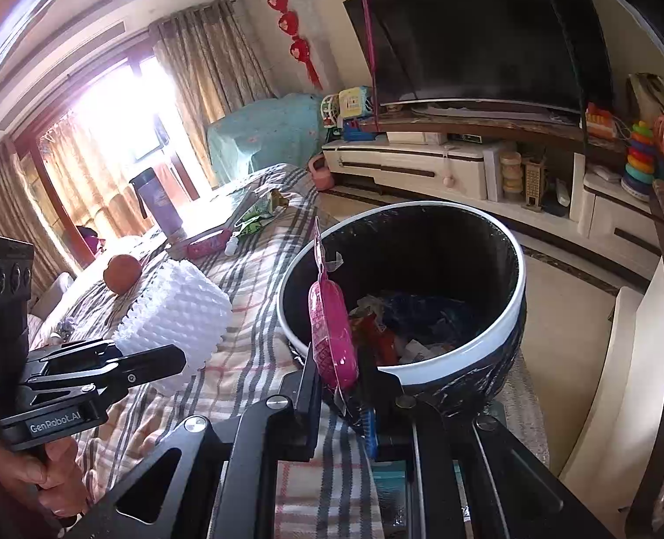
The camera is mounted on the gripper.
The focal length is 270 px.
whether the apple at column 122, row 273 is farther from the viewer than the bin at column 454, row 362 yep
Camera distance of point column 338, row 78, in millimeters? roughly 1629 mm
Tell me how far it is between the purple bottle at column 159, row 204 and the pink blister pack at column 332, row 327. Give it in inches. roughly 25.8 in
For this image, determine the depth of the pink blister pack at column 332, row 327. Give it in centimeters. roughly 9.2 cm
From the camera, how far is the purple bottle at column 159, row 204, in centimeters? roughly 55.4 cm
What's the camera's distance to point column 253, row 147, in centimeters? roughly 167.6 cm
